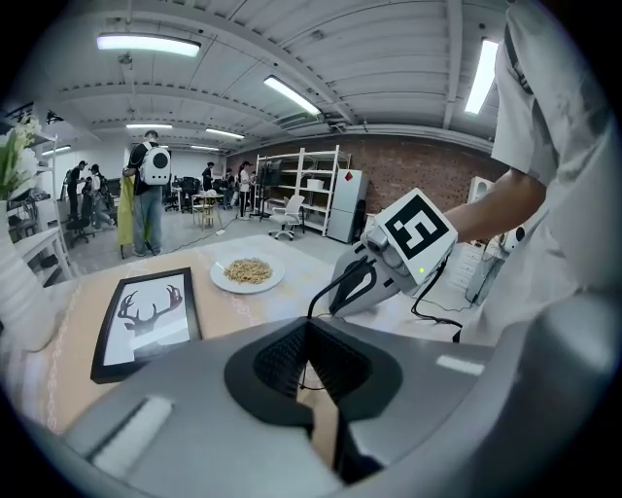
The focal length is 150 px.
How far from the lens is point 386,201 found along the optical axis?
2.852 meters

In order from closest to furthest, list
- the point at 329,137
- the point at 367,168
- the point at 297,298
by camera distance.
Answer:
the point at 297,298 → the point at 367,168 → the point at 329,137

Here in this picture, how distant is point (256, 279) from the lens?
265mm

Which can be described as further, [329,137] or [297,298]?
[329,137]

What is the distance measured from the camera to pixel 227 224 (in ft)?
11.036

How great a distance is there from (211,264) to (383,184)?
3457 millimetres

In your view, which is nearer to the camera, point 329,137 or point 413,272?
point 413,272

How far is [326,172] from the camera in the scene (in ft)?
10.165

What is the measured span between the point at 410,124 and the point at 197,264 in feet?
12.417

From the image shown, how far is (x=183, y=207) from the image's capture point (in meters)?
4.122

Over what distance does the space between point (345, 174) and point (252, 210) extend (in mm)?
3171

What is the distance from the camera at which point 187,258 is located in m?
0.305

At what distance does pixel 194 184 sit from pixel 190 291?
5679mm

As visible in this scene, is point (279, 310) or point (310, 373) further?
point (279, 310)

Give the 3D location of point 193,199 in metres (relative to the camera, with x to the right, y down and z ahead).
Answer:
(-2.750, -1.103, 3.024)

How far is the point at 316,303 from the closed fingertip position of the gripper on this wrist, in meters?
0.146

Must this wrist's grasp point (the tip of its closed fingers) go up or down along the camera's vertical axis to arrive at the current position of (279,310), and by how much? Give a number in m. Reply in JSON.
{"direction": "down", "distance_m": 0.053}

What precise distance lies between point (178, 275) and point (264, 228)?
3.285 meters

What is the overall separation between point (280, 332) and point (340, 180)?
3.232 meters

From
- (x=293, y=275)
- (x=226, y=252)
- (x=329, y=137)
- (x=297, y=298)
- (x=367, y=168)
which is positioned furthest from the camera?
(x=329, y=137)

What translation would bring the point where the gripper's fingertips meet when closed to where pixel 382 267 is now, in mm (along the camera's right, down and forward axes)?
(96, -22, 72)

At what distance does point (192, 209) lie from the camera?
2978mm

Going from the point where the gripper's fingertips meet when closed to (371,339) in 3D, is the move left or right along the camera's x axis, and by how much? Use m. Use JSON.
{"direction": "right", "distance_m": 0.026}

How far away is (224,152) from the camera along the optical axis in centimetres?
505.7

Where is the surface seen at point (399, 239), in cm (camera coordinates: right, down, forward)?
(10.7, -0.5, 14.7)

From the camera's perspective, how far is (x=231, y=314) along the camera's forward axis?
19.4 centimetres

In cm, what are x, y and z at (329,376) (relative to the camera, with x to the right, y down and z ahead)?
(1.6, 8.4, 7.3)
